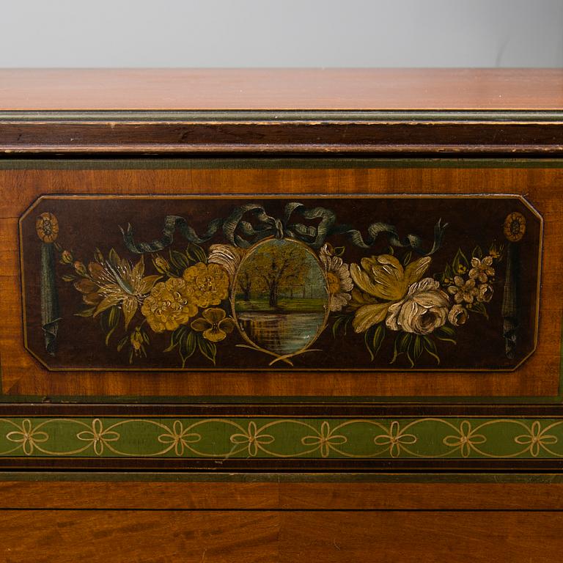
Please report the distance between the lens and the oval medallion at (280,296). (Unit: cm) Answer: 71 cm.
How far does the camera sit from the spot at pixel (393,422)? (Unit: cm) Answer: 73 cm.
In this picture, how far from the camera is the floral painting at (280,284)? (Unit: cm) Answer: 71 cm.
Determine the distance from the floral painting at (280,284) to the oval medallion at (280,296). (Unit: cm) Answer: 1 cm.
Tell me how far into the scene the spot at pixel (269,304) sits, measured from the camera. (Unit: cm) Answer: 71 cm.
